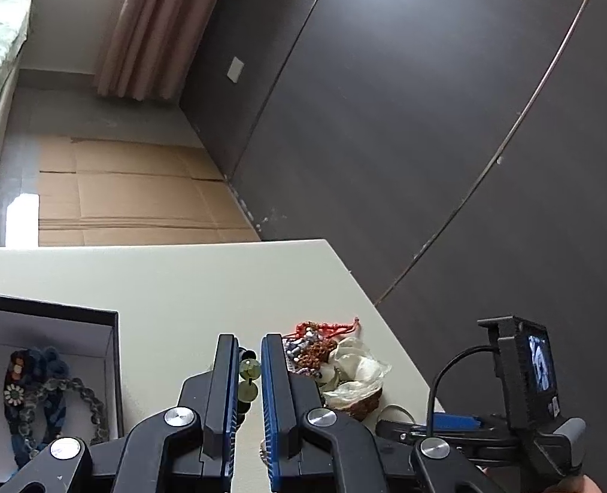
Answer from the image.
Query: farther from camera: point x=130, y=53 or point x=422, y=340?
Result: point x=130, y=53
Query: Depth-wise, which is further back, point x=555, y=174 or point x=378, y=73?
Result: point x=378, y=73
Query: Depth to point x=87, y=107, please. Answer in cm. Roughly is fine.
Result: around 129 cm
Query: Checking: how far is point x=159, y=5 from my camera right now? Answer in cm. Roughly is fine.
Result: around 118 cm
Query: Estimate the distance between the camera and point x=532, y=68. Answer in cm. Roughly is fine.
Result: around 55 cm
Query: how far apart point x=130, y=53 and point x=555, y=174
Answer in cm. Roughly is fine.
Result: around 151 cm
Query: Next, the distance between point x=378, y=73 and point x=422, y=340. Answer in cm. Roughly is fine.
Result: around 63 cm
Query: How far is point x=87, y=107 to point x=532, y=68? Answer in cm. Roughly is fine.
Result: around 157 cm
